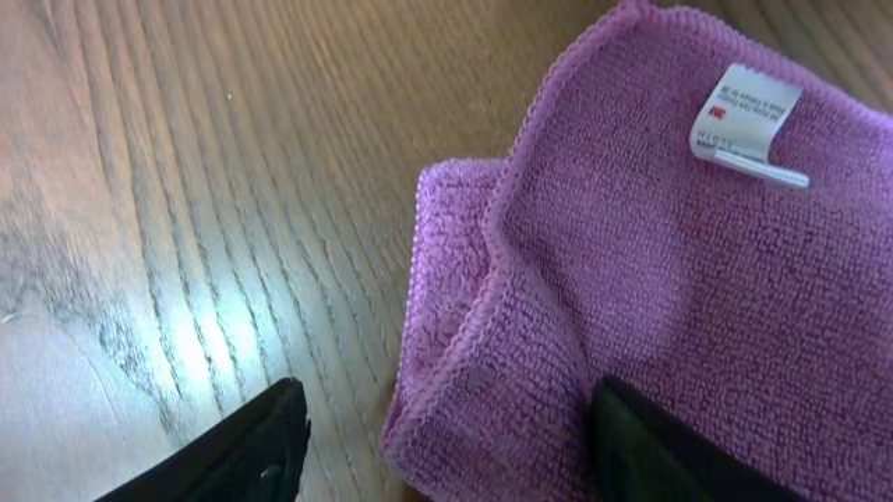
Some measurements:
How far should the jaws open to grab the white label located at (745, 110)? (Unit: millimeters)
Approximately 19 millimeters.
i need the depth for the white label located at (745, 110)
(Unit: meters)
Approximately 0.112 meters.
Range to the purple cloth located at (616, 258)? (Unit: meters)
Approximately 0.109 meters.
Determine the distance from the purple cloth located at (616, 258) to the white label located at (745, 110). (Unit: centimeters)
Approximately 5.0 centimeters.
